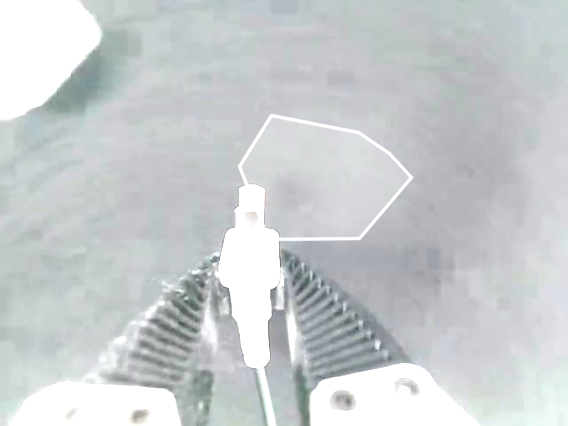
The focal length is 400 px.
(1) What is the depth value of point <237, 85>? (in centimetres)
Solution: About 11.9 cm.
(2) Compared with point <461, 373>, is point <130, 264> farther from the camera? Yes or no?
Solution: No.
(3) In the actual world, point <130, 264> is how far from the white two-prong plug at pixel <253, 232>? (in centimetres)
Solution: About 4.4 cm.
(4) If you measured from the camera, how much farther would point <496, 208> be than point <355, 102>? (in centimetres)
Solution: About 2.2 cm.
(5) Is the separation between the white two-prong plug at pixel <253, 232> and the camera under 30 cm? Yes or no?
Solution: Yes.
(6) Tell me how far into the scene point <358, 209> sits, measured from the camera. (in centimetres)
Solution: About 13.8 cm.
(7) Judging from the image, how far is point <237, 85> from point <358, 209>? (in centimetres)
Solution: About 5.7 cm.
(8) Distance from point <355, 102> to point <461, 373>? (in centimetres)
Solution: About 12.0 cm.
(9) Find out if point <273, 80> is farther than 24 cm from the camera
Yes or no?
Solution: No.
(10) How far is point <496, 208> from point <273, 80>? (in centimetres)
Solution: About 9.5 cm.
